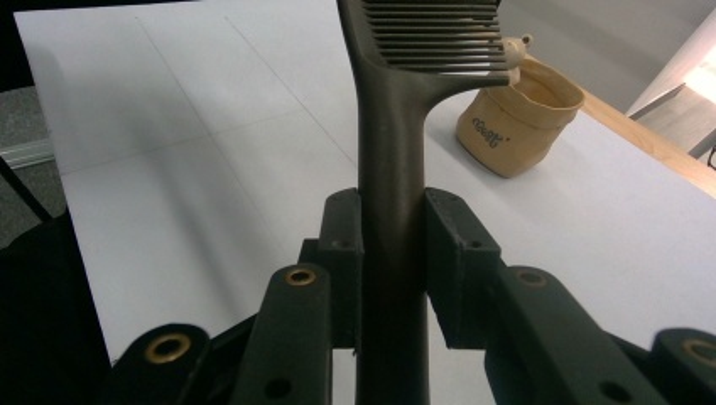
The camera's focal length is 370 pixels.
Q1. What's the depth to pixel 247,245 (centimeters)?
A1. 24.8 cm from the camera.

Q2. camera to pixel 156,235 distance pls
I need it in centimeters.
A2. Its depth is about 24.1 cm.

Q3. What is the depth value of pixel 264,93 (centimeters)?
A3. Depth: 35.8 cm.

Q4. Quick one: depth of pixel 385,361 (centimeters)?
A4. 8.3 cm.

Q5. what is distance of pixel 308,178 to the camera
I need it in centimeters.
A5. Close to 29.6 cm.

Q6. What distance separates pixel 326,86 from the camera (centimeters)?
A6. Pixel 326,86 sits about 38.2 cm away.

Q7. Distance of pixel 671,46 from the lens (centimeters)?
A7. Somewhere near 130.4 cm.

